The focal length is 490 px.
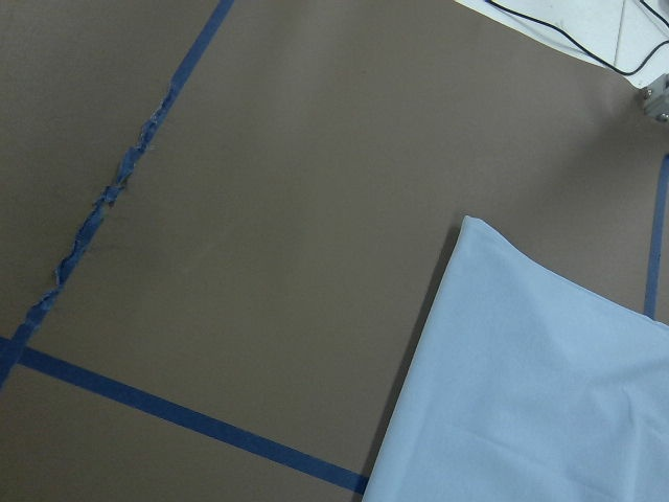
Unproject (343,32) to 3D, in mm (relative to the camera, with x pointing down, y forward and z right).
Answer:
(-181, 398, 7)

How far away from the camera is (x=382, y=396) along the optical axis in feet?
1.025

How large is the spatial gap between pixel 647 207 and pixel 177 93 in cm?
39.0

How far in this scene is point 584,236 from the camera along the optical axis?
0.387m

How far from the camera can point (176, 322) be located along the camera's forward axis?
0.299 meters

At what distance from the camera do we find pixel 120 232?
309mm

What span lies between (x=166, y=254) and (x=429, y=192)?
0.634ft

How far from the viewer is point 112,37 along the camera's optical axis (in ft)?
1.151

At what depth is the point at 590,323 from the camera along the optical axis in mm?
363

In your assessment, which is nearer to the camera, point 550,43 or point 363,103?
point 363,103

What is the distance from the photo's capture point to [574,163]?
408 millimetres

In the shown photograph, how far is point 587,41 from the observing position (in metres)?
0.617

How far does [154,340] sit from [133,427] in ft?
0.163

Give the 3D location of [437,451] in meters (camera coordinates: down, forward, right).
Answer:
(0.125, 0.307, 0.065)

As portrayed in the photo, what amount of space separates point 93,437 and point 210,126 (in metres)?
0.213

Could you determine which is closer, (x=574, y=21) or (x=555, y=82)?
(x=555, y=82)

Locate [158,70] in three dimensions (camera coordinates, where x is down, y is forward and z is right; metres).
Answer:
(-0.132, 0.350, -0.127)

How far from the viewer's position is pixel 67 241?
0.985 feet

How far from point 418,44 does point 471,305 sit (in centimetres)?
22.6

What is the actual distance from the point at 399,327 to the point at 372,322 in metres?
0.019

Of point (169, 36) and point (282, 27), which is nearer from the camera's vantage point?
point (169, 36)

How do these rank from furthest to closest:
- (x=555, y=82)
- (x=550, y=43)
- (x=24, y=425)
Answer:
(x=550, y=43) → (x=555, y=82) → (x=24, y=425)

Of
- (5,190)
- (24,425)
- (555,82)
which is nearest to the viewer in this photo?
(24,425)
